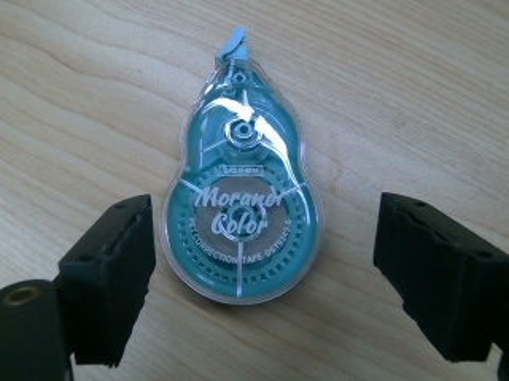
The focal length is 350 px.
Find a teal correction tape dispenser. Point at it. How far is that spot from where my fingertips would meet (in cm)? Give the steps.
Where the fingertips would meet: pixel (262, 210), depth ≈ 11.2 cm
Teal correction tape dispenser: pixel (240, 224), depth ≈ 10.7 cm
Ahead = object depth - fingertip depth = 10.7 - 11.2 = -0.5 cm
Right of the fingertips ≈ -0.7 cm
Down from the fingertips ≈ 0.4 cm
Total distance = √(ahead² + right² + down²) = √((-0.5)² + (-0.7)² + 0.4²) = 0.9 cm
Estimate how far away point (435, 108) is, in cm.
13.0
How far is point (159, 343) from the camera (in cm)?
11.2
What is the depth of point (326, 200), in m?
0.12
